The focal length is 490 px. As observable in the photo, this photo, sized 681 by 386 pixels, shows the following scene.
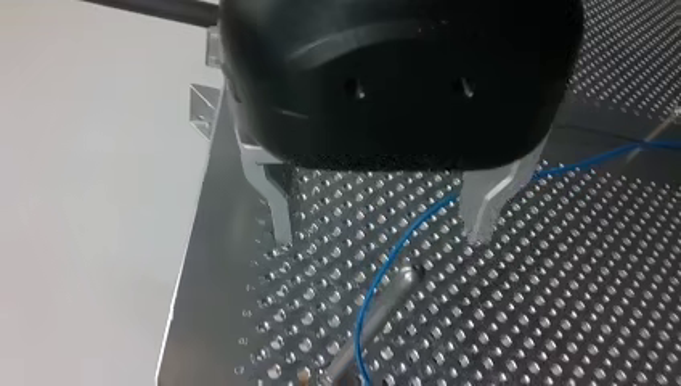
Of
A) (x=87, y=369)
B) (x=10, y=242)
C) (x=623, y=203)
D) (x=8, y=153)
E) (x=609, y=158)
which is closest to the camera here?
(x=87, y=369)

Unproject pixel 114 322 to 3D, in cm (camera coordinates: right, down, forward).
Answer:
(-15.3, 7.5, 32.3)

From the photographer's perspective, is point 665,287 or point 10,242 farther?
point 665,287

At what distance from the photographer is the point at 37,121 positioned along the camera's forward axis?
427 millimetres

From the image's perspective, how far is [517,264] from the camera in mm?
437

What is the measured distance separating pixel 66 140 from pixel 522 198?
1.393 feet

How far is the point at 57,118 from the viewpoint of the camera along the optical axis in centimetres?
43.5

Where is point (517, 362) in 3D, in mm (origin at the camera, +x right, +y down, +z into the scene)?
(133, 120, 380)

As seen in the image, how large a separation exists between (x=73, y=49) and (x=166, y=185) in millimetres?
204

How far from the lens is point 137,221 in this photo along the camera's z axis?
0.38 m

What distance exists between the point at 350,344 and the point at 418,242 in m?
0.14

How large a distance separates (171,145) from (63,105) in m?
0.10

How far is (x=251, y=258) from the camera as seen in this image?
372 mm

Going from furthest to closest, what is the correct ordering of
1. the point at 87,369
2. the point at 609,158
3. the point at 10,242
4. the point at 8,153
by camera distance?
1. the point at 609,158
2. the point at 8,153
3. the point at 10,242
4. the point at 87,369

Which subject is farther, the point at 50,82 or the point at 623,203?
the point at 623,203

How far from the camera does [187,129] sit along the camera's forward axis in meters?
0.47

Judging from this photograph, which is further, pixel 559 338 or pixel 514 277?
pixel 514 277

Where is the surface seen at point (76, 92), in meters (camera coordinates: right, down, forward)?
(-0.253, -0.109, 0.460)

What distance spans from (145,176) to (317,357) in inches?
8.45

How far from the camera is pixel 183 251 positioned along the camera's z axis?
37.1 cm

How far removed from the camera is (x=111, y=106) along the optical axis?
1.509 feet

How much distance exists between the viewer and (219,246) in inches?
14.58

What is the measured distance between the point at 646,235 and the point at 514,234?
0.16m
